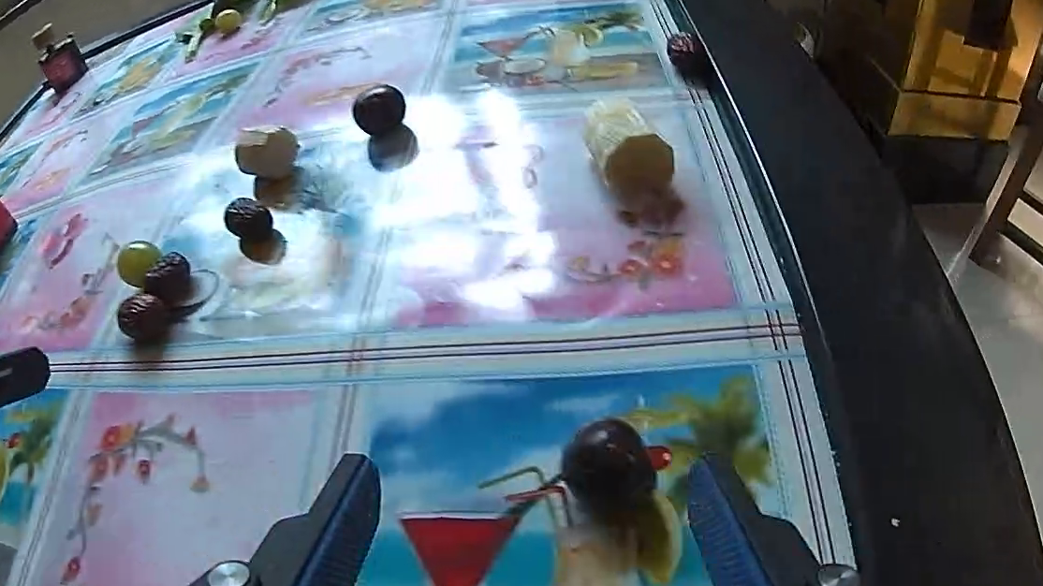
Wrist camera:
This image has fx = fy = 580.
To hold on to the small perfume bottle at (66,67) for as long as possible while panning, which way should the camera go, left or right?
left
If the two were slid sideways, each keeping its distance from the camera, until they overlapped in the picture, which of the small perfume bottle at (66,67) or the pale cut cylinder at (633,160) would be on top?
the pale cut cylinder
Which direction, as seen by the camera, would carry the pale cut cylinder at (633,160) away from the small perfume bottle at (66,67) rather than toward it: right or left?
right
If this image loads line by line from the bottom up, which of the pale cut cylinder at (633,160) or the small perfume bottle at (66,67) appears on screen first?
the pale cut cylinder
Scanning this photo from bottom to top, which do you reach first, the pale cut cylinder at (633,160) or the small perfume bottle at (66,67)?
the pale cut cylinder
